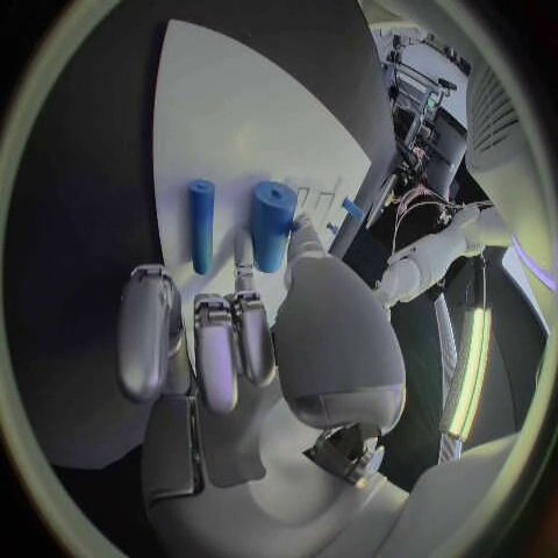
Q1. How far is the thinner blue peg from me, looking through this camera?
A1. Close to 8.0 cm.

Q2. What's the span of the thinner blue peg along its longest direction?
A2. Somewhere around 4.9 cm.

